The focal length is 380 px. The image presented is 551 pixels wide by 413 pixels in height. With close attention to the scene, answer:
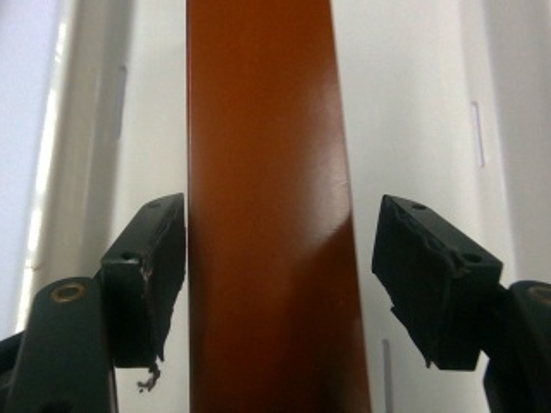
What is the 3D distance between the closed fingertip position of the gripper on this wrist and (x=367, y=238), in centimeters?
7.2

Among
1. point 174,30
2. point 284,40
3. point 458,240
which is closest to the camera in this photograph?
point 458,240

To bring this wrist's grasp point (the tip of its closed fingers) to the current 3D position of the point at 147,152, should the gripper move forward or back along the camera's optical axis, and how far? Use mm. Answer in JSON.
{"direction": "forward", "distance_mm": 44}

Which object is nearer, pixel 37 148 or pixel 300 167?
pixel 300 167

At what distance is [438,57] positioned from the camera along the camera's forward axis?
0.650ft

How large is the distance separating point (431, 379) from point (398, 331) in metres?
0.024

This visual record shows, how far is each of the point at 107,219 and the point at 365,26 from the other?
15.6cm

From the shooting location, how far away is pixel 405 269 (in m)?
0.085

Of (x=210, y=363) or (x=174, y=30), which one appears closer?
(x=210, y=363)

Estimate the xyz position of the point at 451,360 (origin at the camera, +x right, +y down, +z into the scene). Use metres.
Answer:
(0.034, 0.030, 0.076)

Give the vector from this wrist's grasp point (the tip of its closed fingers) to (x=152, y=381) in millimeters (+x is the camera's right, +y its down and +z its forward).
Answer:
(-46, 61, 27)

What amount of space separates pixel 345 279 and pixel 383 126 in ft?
0.380

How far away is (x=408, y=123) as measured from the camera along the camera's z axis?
0.187m

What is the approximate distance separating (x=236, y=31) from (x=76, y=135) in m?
0.073

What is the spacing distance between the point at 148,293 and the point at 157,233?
0.013 meters

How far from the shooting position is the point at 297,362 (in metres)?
0.083

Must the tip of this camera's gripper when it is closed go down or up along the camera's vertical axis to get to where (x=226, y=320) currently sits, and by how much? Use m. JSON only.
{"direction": "down", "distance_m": 0.019}

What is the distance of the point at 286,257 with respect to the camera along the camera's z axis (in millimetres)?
87

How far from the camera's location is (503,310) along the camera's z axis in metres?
0.068

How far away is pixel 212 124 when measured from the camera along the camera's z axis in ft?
0.298

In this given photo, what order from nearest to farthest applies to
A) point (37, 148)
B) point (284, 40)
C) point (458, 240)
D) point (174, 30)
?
point (458, 240) < point (284, 40) < point (37, 148) < point (174, 30)

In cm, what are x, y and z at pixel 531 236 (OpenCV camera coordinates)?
(11.1, 1.3, 17.2)

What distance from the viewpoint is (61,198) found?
0.121 meters

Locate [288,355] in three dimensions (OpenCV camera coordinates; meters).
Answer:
(0.003, 0.033, 0.083)

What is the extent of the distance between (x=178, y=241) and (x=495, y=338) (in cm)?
6.5

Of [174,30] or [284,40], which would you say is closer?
[284,40]

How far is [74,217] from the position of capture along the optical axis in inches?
5.14
